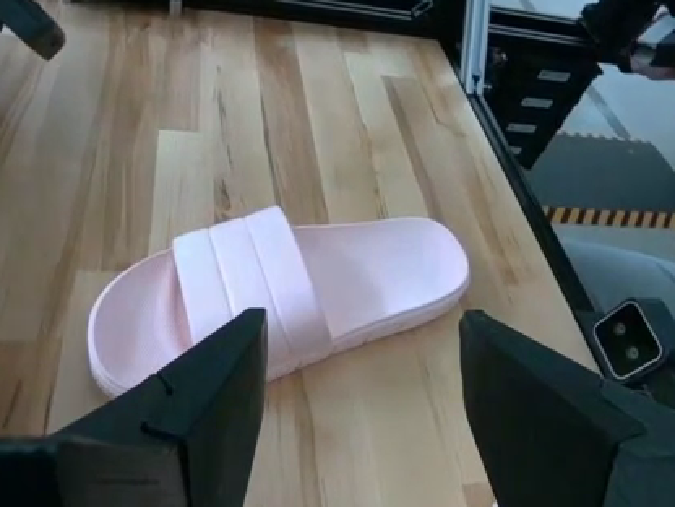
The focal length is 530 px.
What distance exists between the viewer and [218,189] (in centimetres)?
40.7

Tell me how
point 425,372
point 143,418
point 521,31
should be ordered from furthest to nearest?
point 521,31
point 425,372
point 143,418

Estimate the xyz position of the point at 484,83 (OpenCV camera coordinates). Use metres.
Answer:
(0.164, -0.190, 0.588)

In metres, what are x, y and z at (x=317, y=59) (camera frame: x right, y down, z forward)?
(-0.022, -0.206, 0.553)

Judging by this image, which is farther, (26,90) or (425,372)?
(26,90)

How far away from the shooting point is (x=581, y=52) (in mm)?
682

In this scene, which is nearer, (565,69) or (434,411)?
(434,411)

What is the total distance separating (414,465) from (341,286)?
115 millimetres

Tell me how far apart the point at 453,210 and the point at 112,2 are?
408mm

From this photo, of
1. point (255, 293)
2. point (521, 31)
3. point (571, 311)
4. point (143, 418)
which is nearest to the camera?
point (143, 418)

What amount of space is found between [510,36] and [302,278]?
1.677 ft

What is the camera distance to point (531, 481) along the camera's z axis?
0.253ft

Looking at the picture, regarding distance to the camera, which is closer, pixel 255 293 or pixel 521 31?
pixel 255 293

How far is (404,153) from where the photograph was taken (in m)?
0.489

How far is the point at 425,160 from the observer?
491 millimetres

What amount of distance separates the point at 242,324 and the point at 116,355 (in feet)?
0.703

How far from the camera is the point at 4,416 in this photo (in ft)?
0.891

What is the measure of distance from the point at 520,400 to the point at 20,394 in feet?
0.946

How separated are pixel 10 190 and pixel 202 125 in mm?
158

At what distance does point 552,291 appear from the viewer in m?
0.422

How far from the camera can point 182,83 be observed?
0.477m

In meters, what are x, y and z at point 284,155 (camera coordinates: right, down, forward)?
(-0.045, -0.084, 0.449)

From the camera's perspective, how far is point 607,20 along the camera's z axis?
679mm
